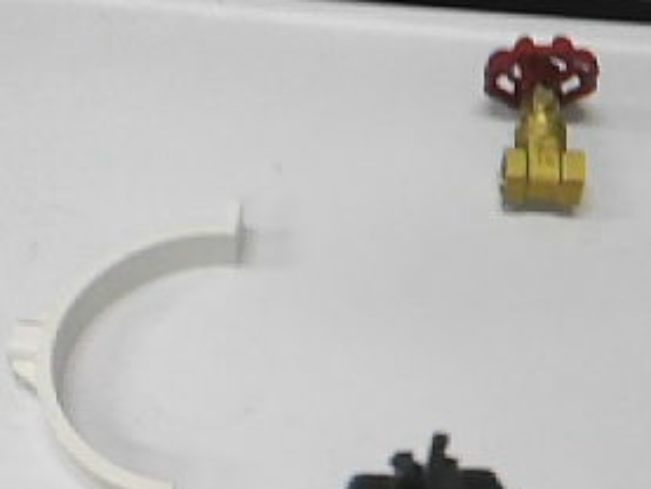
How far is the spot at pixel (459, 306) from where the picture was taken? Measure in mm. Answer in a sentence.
In camera coordinates, the spot at pixel (459, 306) has a depth of 466 millimetres.
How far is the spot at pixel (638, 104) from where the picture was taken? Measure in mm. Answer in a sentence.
In camera coordinates, the spot at pixel (638, 104) has a depth of 543 millimetres.
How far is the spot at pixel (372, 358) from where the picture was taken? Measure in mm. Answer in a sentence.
In camera coordinates, the spot at pixel (372, 358) has a depth of 450 millimetres.
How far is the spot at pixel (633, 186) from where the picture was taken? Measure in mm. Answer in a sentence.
In camera coordinates, the spot at pixel (633, 186) has a depth of 509 millimetres.
